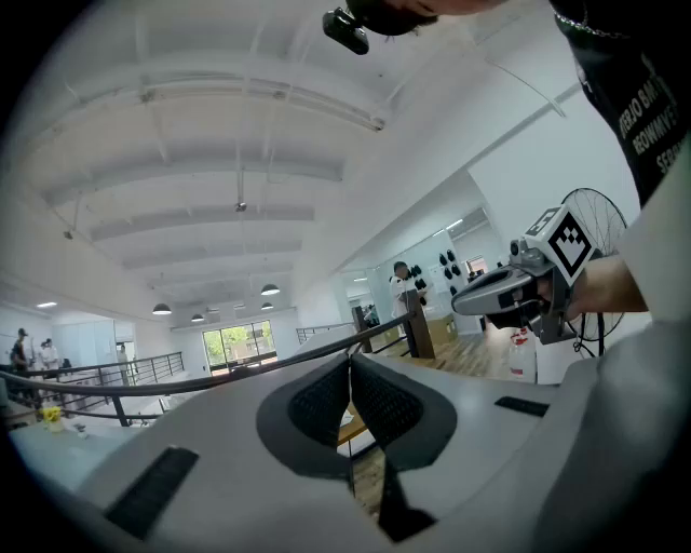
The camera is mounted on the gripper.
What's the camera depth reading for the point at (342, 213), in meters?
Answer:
2.88
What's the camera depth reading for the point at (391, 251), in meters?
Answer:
4.14
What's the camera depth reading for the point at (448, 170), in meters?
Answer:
1.27
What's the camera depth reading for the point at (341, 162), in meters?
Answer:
2.54
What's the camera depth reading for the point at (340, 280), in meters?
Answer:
4.29
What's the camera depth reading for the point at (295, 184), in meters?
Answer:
2.76
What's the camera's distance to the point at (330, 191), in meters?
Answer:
3.11
